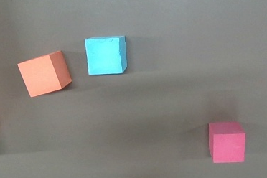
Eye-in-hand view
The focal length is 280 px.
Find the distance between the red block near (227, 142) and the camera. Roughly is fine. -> 52 centimetres
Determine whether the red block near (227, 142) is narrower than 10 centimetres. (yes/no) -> Yes
